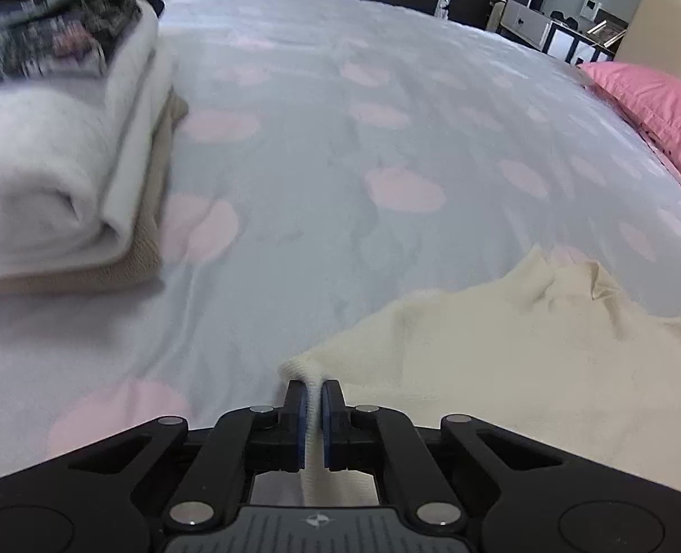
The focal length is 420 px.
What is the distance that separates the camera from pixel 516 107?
640 millimetres

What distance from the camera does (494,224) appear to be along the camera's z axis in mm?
351

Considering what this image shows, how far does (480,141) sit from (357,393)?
39.6 centimetres

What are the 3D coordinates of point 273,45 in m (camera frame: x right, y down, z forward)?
(-0.101, -0.364, 0.580)

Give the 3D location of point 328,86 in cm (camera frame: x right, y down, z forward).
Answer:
(-1.3, -24.0, 49.0)

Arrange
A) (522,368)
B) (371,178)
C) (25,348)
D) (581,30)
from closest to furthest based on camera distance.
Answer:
(25,348) → (522,368) → (371,178) → (581,30)

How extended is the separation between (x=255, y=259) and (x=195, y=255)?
0.038 meters

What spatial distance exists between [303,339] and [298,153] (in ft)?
0.637

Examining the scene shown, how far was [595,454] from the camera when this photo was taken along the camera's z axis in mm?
209

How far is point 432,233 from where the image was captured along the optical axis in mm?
318

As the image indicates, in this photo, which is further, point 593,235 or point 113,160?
point 593,235

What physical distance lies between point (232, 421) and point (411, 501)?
5.1 cm

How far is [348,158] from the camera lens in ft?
1.205

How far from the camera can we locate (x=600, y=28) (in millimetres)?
1453

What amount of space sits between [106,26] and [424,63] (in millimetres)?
635

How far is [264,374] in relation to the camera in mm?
204

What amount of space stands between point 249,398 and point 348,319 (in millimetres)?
76

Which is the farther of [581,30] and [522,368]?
[581,30]

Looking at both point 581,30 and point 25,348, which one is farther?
point 581,30

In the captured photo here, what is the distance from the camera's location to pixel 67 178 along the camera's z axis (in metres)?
0.127

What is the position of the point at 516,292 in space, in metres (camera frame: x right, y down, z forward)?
(0.122, 0.010, 0.271)

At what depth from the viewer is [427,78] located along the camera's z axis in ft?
2.025

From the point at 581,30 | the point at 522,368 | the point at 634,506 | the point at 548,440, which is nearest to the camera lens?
the point at 634,506
